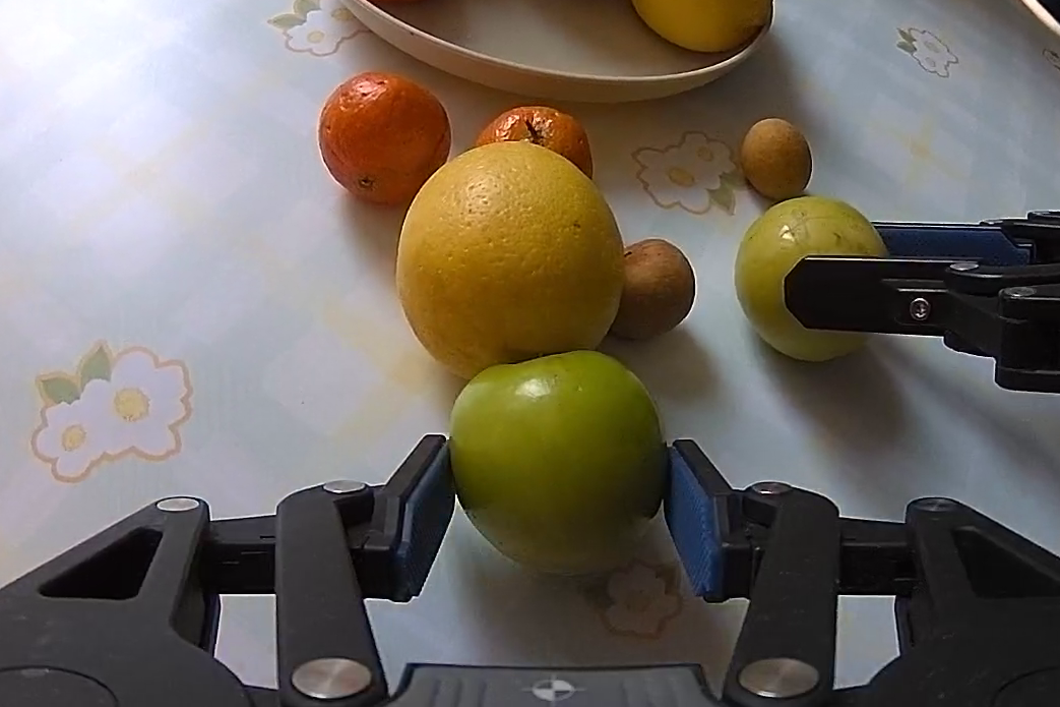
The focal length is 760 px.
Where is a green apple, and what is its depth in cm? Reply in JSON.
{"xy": [557, 462], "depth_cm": 13.1}
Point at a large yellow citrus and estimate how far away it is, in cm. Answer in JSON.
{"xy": [508, 258], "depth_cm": 16.1}
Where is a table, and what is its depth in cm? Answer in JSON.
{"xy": [10, 96], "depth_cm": 21.4}
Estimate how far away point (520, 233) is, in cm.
16.2
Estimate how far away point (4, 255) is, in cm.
18.1
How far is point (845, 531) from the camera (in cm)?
9.4
